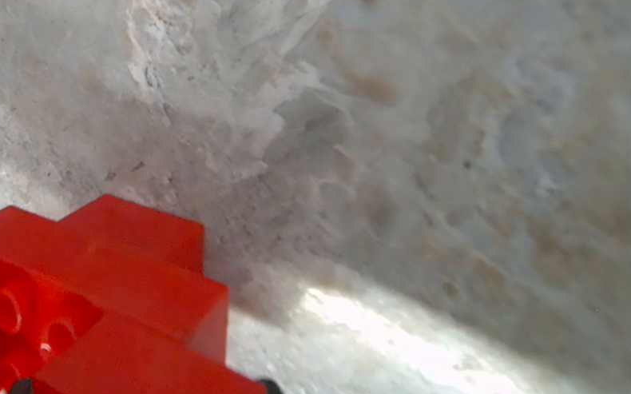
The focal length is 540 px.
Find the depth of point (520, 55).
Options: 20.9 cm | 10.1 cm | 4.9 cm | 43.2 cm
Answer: 10.1 cm
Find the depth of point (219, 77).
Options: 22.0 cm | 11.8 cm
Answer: 11.8 cm
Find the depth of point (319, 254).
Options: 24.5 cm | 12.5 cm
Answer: 12.5 cm
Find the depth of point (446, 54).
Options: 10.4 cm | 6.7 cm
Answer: 10.4 cm
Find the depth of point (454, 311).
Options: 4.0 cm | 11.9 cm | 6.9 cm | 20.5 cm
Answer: 11.9 cm
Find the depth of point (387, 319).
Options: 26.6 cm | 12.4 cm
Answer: 12.4 cm
